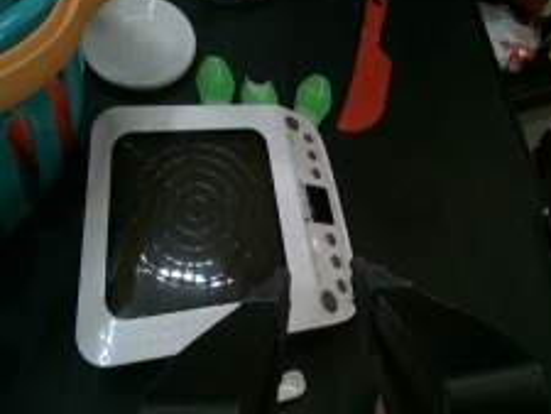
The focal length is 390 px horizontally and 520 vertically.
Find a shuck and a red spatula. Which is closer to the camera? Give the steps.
Shuck: at (314, 91), depth ≈ 33.3 cm
Red spatula: at (368, 64), depth ≈ 38.6 cm
Comparison: 33.3 < 38.6
Answer: shuck
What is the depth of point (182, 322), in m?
0.21
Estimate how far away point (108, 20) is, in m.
0.33
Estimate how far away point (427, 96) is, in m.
0.39
